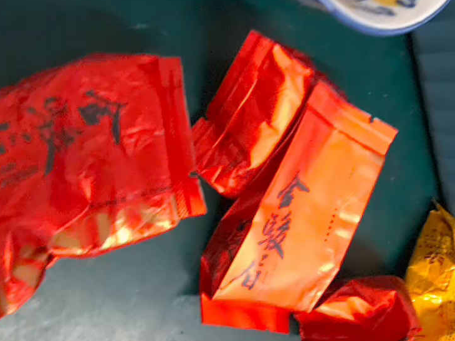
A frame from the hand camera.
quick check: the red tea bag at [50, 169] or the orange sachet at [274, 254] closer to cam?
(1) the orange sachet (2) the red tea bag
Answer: (2)
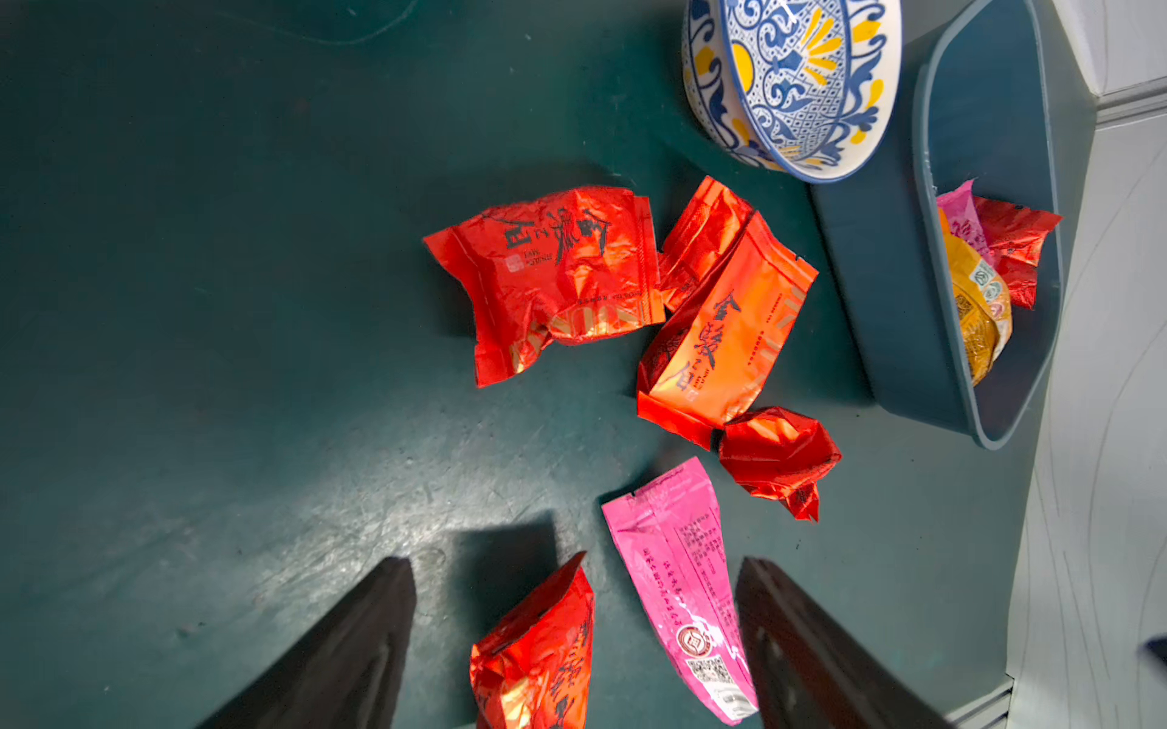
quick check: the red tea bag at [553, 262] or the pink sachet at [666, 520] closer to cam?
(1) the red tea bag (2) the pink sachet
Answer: (1)
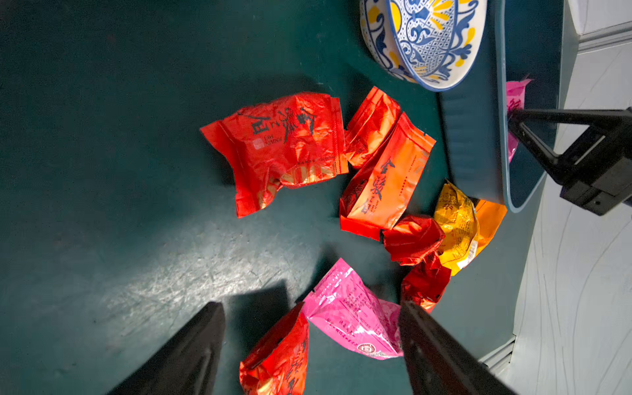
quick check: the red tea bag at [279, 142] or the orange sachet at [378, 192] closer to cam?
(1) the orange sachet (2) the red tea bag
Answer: (2)
